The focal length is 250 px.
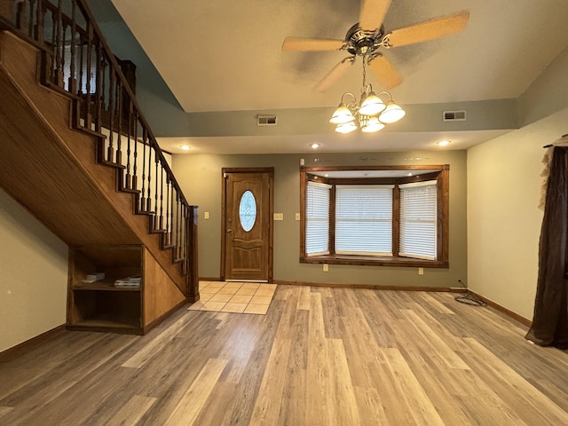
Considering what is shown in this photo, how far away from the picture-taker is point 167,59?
8.95 ft

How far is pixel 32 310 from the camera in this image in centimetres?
232

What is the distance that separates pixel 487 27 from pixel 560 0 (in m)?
0.49

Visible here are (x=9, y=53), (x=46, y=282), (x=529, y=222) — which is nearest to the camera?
(x=9, y=53)

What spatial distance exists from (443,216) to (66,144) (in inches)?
190

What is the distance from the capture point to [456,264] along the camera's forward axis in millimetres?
4082

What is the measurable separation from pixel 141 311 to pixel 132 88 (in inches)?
122

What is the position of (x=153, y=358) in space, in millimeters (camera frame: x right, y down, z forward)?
(-1148, 1273, 2162)

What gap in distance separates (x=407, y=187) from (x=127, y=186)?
15.0ft

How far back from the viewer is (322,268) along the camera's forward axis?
14.3 feet

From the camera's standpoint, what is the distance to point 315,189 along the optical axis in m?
4.77

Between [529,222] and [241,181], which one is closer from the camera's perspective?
[529,222]

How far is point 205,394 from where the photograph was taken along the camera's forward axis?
173 cm

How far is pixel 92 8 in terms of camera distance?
3.54 metres

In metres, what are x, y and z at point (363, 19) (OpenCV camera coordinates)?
(0.50, -1.23, 1.56)

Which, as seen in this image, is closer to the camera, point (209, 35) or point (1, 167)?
point (1, 167)

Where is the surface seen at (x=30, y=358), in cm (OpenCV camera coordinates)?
(-218, 125, 212)

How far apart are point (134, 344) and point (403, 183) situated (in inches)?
192

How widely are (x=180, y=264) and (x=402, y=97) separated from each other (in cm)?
358

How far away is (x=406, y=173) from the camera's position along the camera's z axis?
4.49 metres

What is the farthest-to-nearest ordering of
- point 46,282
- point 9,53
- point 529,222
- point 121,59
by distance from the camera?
1. point 121,59
2. point 529,222
3. point 46,282
4. point 9,53

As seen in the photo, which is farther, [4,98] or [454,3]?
[454,3]

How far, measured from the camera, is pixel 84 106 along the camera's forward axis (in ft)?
6.61
